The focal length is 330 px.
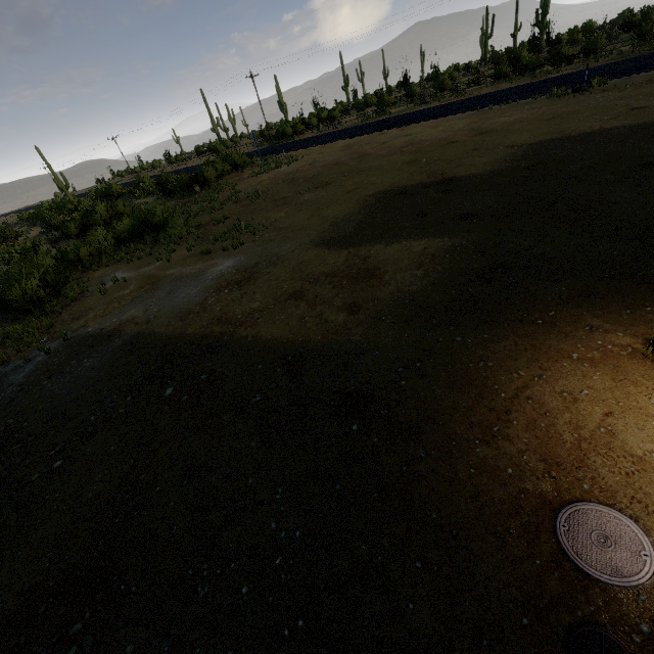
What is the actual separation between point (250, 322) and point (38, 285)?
12250 millimetres

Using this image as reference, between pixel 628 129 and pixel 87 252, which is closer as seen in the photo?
pixel 628 129

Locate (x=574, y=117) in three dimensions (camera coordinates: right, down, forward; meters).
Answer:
(11.01, -9.33, 14.52)

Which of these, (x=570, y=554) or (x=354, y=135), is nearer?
(x=570, y=554)

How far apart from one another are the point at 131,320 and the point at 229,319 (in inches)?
157

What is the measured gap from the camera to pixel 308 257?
9945 mm

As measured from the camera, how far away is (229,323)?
812cm

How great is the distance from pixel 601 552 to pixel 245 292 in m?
8.48

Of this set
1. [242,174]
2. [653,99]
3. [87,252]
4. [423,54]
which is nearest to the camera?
[653,99]

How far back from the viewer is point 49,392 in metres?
7.75

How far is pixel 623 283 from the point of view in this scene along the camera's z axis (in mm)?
5324

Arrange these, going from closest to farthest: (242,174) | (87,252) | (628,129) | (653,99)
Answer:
(628,129)
(653,99)
(87,252)
(242,174)

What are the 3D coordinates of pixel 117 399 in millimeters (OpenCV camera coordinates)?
(-4340, 1489, 6758)

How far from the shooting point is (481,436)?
3881 millimetres

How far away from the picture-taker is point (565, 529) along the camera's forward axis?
9.57 feet

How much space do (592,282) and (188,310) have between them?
933cm

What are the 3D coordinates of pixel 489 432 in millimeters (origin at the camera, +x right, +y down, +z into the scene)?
(1937, 1257, 3887)

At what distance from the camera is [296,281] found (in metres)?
8.92

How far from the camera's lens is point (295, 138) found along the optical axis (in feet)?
141

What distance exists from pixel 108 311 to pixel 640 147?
17.7 meters

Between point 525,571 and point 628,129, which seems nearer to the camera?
point 525,571

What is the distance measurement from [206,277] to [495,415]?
388 inches

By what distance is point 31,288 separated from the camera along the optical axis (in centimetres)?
1262
